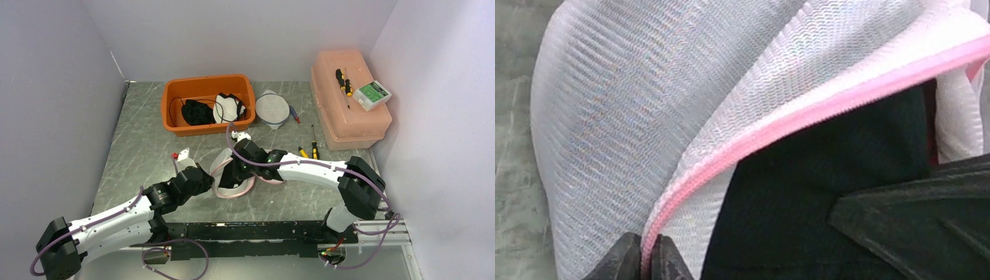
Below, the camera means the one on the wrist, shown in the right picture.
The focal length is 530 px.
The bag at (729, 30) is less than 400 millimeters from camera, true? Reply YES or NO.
YES
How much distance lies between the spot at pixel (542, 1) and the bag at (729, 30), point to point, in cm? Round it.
Looks like 8 centimeters.
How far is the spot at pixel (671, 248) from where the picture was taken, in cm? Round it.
Depth: 12 centimeters.
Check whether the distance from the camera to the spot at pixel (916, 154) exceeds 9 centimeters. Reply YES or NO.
YES
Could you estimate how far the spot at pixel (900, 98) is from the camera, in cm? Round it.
The camera is 18 centimeters from the spot at pixel (900, 98).
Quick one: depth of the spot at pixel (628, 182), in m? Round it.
The depth is 0.16 meters.
